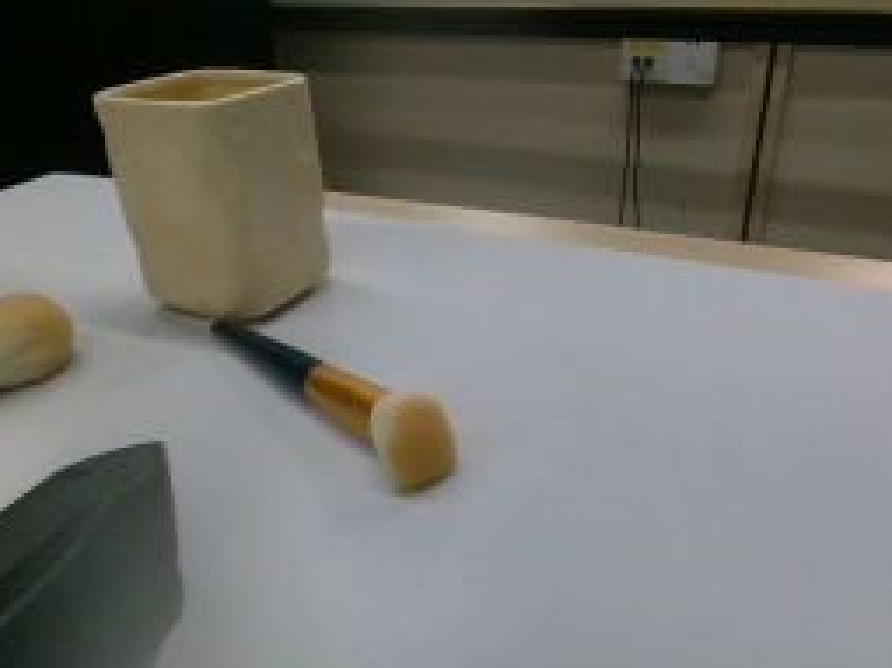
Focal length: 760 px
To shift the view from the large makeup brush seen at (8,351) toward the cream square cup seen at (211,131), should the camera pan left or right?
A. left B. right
B
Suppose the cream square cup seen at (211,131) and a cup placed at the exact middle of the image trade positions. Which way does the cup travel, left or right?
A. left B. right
A
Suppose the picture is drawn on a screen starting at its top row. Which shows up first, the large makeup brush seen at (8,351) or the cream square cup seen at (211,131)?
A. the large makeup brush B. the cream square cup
B
